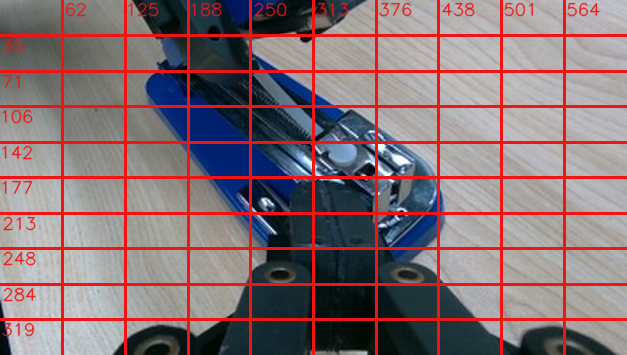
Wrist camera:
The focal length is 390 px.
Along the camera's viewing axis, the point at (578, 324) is 111 millimeters out.
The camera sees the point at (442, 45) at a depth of 186 millimeters.
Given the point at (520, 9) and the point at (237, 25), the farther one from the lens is the point at (520, 9).
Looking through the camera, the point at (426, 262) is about 124 millimeters away.
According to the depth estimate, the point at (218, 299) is 121 millimeters from the camera.
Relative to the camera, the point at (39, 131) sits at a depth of 172 millimeters.
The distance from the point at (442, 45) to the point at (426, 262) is 112 millimeters.
